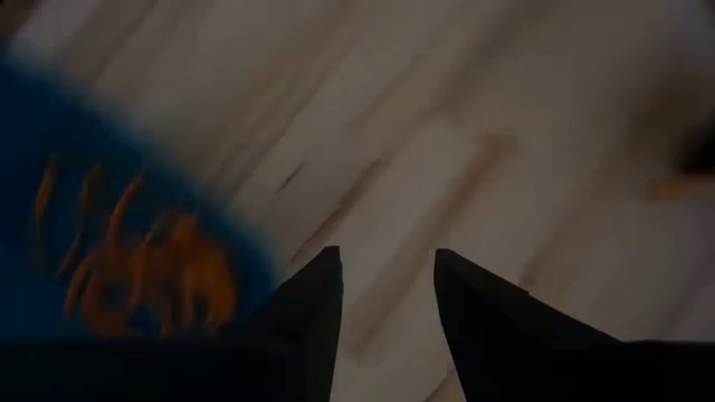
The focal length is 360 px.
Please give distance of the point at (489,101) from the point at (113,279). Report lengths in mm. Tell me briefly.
Best guess: 282 mm.

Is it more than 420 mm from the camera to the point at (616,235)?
no

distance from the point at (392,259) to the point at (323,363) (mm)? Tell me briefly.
Looks like 184 mm.

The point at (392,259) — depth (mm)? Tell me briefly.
That's 258 mm.

